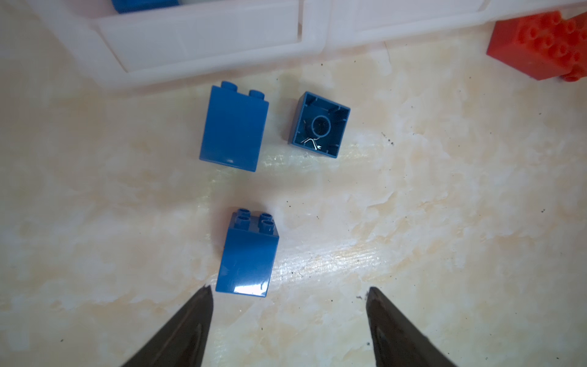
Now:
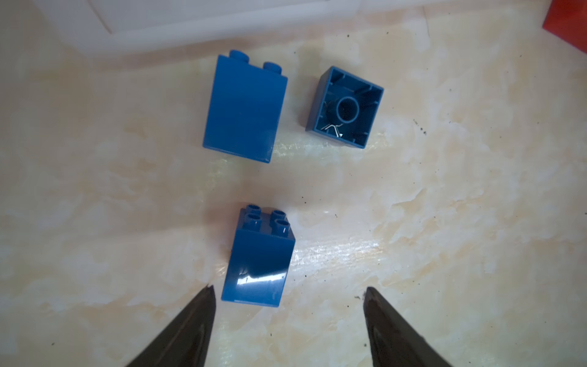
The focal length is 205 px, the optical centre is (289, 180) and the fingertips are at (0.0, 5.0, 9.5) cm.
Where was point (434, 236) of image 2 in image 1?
[406, 234]
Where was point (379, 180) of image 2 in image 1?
[355, 185]
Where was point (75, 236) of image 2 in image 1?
[84, 240]
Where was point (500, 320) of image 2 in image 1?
[474, 311]
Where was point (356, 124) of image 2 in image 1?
[330, 138]
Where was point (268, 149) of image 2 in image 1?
[254, 160]
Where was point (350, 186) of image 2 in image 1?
[329, 191]
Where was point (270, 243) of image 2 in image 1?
[258, 240]
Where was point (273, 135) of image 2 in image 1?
[258, 149]
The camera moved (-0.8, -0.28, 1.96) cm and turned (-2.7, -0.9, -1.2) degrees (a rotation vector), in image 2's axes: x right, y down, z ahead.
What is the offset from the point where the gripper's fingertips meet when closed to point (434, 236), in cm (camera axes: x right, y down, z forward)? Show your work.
Same point in image 1: (406, 234)
Lens distortion: small
Without the rotation = (406, 234) rotated by (2.7, 0.9, 1.2) degrees = (408, 227)
Disparity in x = 408 - 434 = -26 px
Pixels from centre = 408 - 289 = 119 px
Depth = (focal length * move right - pixels from centre * move ahead) / disparity = (205 * (-0.8) - 119 * 1.96) / (-26) = (-164 - 233.24) / (-26) = -397.24 / (-26) = 15.3 cm
Right of the camera: about 10.8 cm
Down from the camera: about 3.9 cm
From the fingertips = (right, down, depth) - fingertips = (10.8, 3.9, 15.3) - (0.0, 5.0, 9.5) = (10.8, -1.1, 5.8) cm
Between the fingers? no
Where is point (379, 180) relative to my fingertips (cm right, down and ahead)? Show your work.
Same point in image 1: (355, 185)
Lens distortion: small
Without the rotation = (355, 185) rotated by (2.7, 0.9, 1.2) degrees = (359, 177)
Disparity in x = 359 - 379 = -20 px
Pixels from centre = 359 - 289 = 70 px
Depth = (focal length * move right - pixels from centre * move ahead) / disparity = (205 * (-0.8) - 70 * 1.96) / (-20) = (-164 - 137.2) / (-20) = -301.2 / (-20) = 15.1 cm
Right of the camera = (x - centre x) * depth / focal length = (379 - 289) * 15.1 / 205 = 6.6 cm
Down from the camera = (y - centre y) * depth / focal length = (180 - 180) * 15.1 / 205 = 0.0 cm
From the fingertips = (right, down, depth) - fingertips = (6.6, 0.0, 15.1) - (0.0, 5.0, 9.5) = (6.6, -5.0, 5.6) cm
Between the fingers? no
